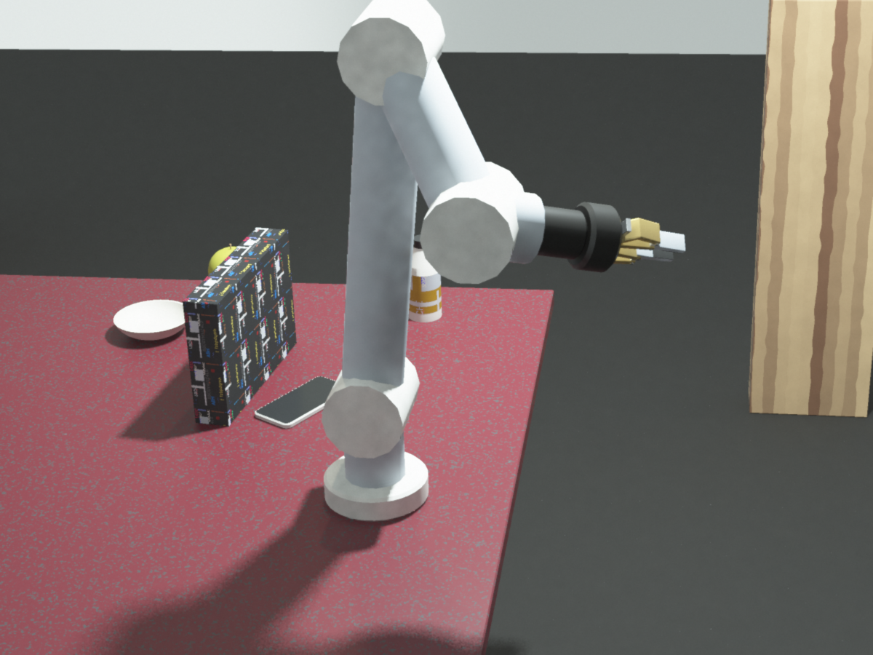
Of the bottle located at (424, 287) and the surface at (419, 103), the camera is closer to the surface at (419, 103).
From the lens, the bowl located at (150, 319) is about 275 cm away.
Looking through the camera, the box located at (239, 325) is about 242 cm away.
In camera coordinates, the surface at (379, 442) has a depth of 212 cm.
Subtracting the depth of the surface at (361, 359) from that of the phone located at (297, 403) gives 36 cm.
